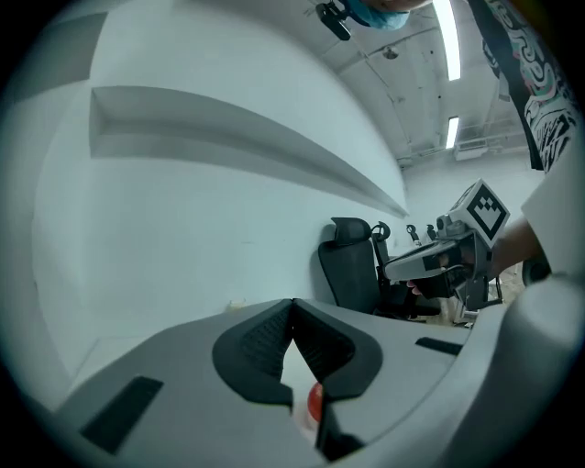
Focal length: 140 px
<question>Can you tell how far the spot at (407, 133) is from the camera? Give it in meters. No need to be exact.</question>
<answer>2.04 meters</answer>
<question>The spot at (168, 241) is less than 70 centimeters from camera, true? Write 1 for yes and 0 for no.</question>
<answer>1</answer>
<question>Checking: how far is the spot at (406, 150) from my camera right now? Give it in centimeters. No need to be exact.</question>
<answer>258 centimeters</answer>
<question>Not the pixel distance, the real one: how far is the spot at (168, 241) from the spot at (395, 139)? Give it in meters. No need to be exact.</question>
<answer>3.97 meters</answer>
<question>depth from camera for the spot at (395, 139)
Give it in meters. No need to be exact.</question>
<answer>2.32 meters</answer>
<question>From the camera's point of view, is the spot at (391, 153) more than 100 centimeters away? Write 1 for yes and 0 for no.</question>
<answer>1</answer>
